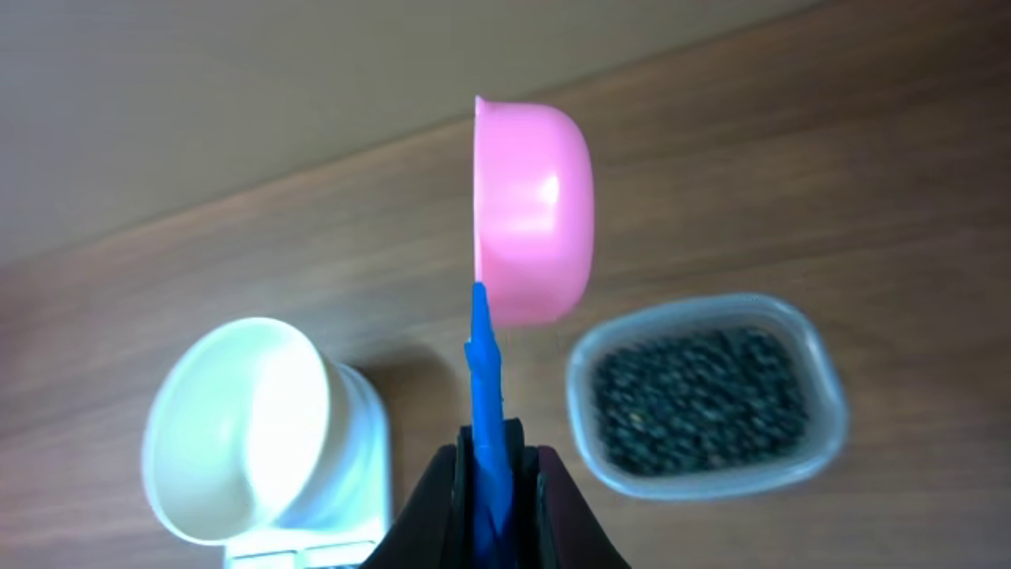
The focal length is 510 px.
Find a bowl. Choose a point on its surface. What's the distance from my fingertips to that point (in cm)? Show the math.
Where the fingertips would meet: pixel (499, 472), depth ≈ 9.5 cm
Bowl: pixel (711, 313), depth ≈ 34.4 cm
Ahead = object depth - fingertip depth = 34.4 - 9.5 = 24.9 cm
Right of the fingertips ≈ 14.3 cm
Down from the fingertips ≈ -1.5 cm
Distance = √(ahead² + right² + down²) = √(24.9² + 14.3² + (-1.5)²) = 28.8 cm
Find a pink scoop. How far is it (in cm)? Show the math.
Location: (531, 155)
Edge pixels: (474, 211), (593, 211)
Size in pixels = 593 - 474 = 119 px
Actual size ≈ 3.3 cm
Distance from the camera = focal length · actual size / size in pixels = 510 · 3.3 / 119 = 14.1 cm
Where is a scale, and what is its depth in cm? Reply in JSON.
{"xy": [335, 546], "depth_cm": 40.8}
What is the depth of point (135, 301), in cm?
62.9
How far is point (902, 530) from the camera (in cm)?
32.2
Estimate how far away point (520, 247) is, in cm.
13.6
